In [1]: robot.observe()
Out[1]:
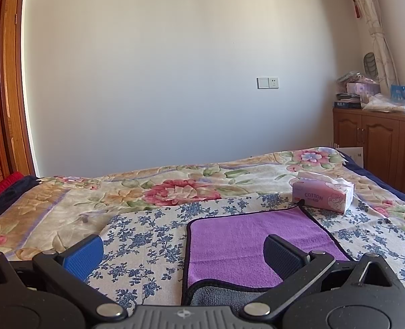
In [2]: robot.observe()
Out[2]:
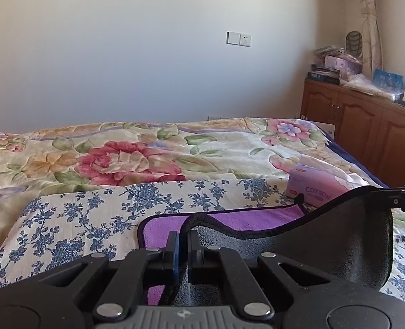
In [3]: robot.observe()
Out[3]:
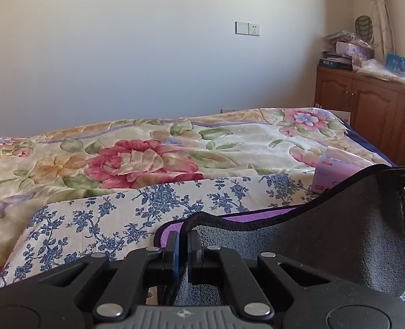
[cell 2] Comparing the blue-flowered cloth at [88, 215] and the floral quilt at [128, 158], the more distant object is the floral quilt.
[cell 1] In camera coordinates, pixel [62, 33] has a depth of 155.2 centimetres.
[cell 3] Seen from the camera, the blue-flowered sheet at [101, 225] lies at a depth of 33.4 centimetres.
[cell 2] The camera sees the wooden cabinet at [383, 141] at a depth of 110.9 centimetres.
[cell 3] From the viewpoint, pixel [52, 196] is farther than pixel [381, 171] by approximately 19.6 centimetres.
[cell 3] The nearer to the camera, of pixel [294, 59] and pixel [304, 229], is pixel [304, 229].
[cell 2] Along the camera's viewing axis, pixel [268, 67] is 165.4 centimetres out.
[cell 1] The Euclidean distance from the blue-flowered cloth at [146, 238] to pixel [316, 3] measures 224.5 centimetres.
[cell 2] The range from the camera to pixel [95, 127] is 78.9 centimetres.
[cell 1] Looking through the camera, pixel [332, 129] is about 191.1 centimetres away.
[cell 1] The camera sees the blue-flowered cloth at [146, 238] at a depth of 51.8 centimetres.
